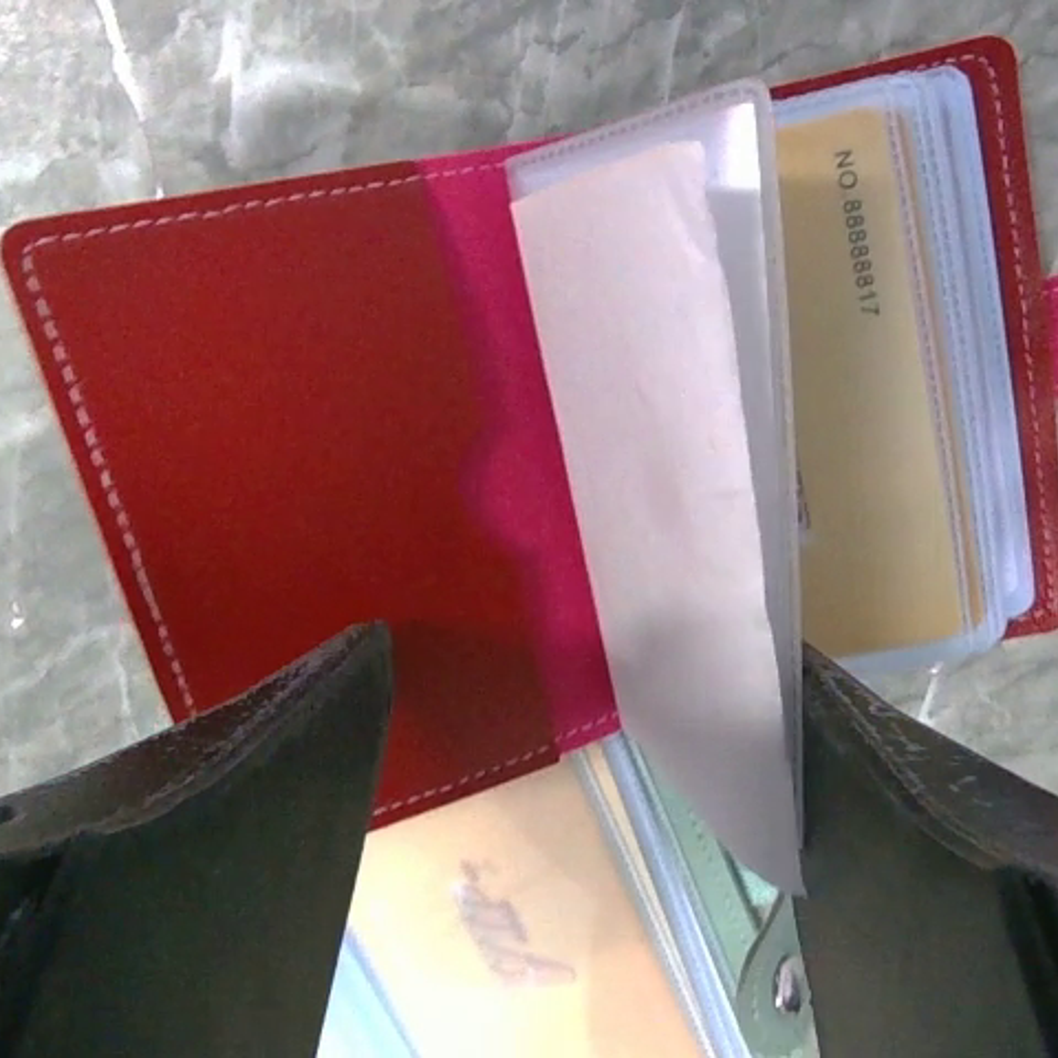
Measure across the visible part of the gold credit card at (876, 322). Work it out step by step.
Actual span ≈ 8.5 cm
Endpoints: (865, 108), (894, 647)
Span in the image = √((894 - 865)² + (647 - 108)²) = 540 px
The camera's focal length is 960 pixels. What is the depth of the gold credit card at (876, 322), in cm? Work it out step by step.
Distance from the camera = focal length × actual span / span in the image = 960 × 8.5 / 540 = 15.1 cm
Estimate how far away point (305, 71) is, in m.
0.157
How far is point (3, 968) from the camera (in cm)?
5.6
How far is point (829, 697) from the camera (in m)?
0.111
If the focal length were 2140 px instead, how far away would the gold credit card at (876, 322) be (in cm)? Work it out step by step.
Distance from the camera = focal length × actual span / span in the image = 2140 × 8.5 / 540 = 33.7 cm
